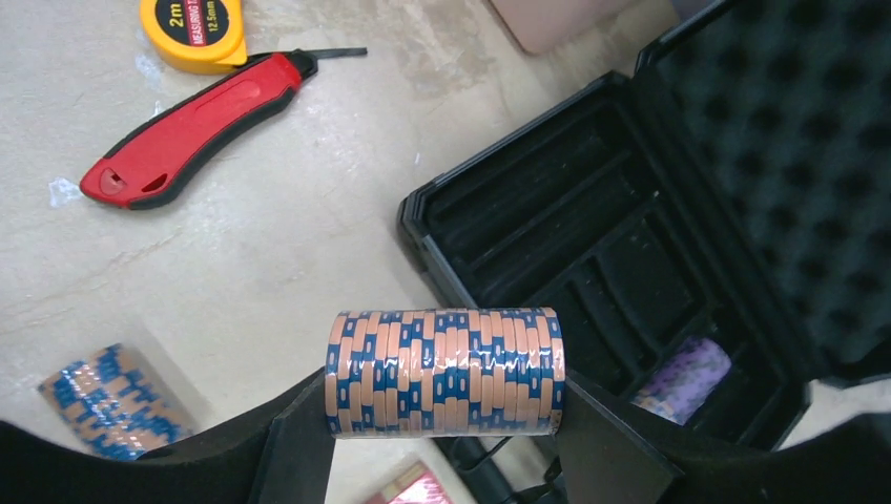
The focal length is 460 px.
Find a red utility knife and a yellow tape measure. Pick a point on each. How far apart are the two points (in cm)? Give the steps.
Red utility knife: pixel (140, 173), depth: about 25.5 cm
Yellow tape measure: pixel (193, 26), depth: about 27.5 cm
Offset across the image: about 9.5 cm
Depth offset = 27.5 - 25.5 = 2.0 cm
Straight-line distance = sqrt(offset across the image^2 + depth offset^2) = sqrt(9.5^2 + 2.0^2) = 9.7 cm
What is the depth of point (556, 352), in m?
0.13
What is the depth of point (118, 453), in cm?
22.3
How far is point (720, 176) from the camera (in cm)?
35.3
